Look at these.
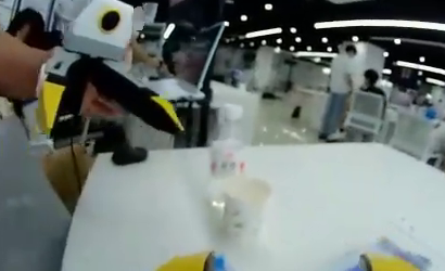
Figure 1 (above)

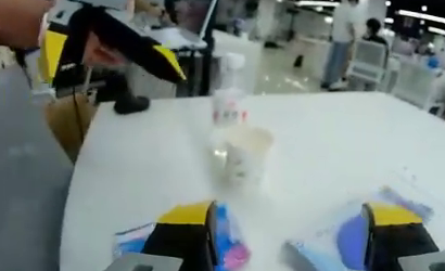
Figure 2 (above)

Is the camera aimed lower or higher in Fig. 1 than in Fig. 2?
Higher
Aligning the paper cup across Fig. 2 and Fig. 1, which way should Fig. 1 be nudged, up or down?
Up
